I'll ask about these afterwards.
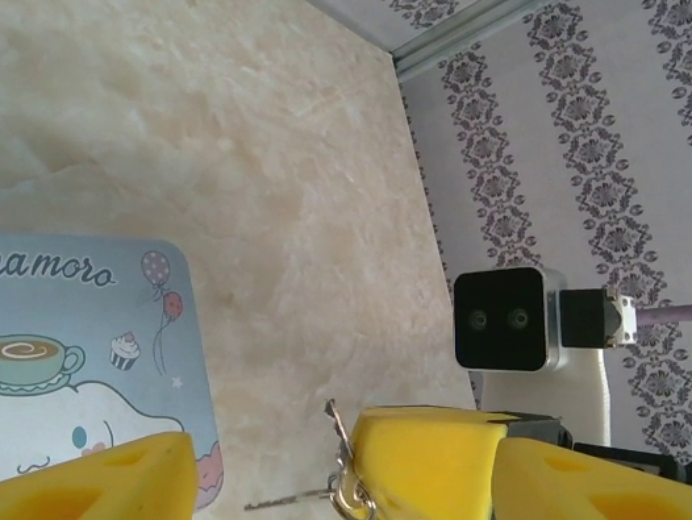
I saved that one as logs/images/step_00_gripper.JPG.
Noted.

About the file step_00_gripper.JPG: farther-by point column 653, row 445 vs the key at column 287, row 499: 9.8 inches.
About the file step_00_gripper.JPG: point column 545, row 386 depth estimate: 8.1 inches.
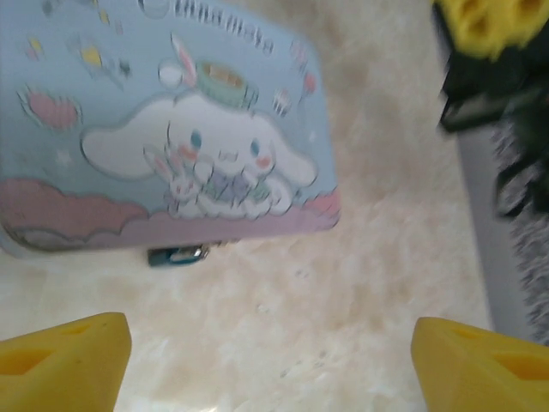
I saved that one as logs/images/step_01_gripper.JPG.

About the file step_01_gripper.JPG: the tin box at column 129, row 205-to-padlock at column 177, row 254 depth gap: 2.5 inches.
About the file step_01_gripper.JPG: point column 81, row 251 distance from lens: 4.6 inches.
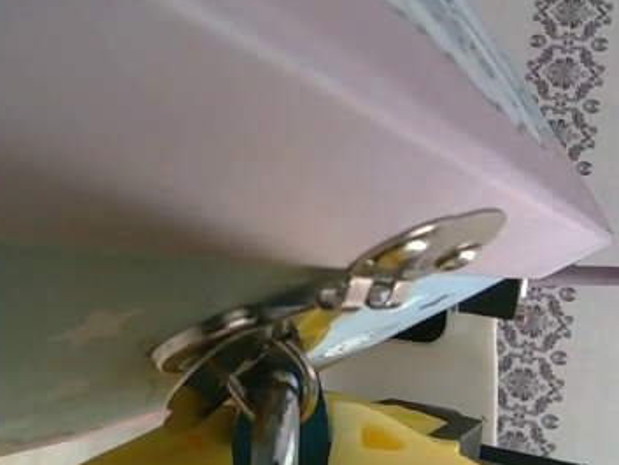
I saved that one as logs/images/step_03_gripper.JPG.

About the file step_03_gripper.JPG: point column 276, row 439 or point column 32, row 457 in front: Point column 276, row 439.
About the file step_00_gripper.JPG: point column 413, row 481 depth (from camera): 5.1 inches.
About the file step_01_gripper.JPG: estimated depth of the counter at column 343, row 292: 12.7 inches.
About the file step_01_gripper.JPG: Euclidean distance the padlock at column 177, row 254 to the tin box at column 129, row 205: 2.7 inches.
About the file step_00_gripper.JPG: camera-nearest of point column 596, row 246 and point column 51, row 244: Point column 51, row 244.
